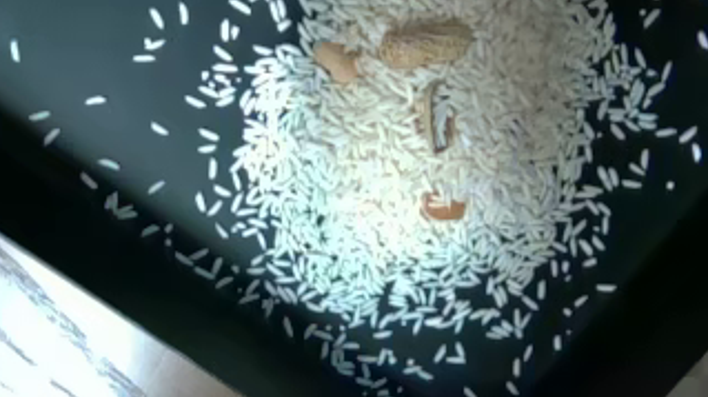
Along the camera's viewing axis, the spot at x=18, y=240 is 0.183 m out.
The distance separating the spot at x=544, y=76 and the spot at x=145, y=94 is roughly 0.123 m.
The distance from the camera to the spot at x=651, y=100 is 0.238 m.
